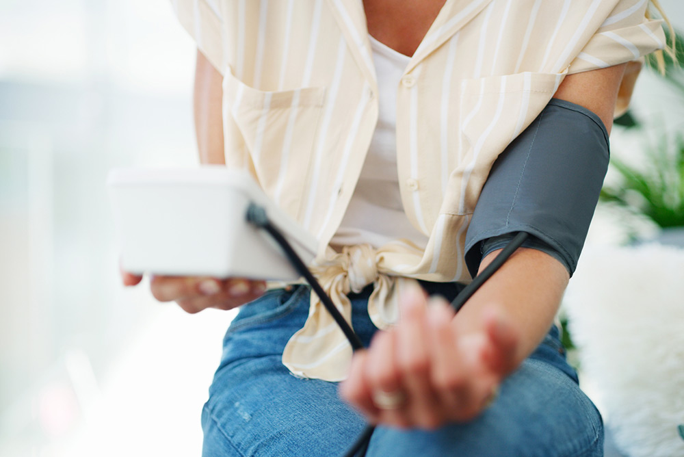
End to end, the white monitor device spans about 13.9 cm.
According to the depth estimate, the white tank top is 79.8 cm from the camera.
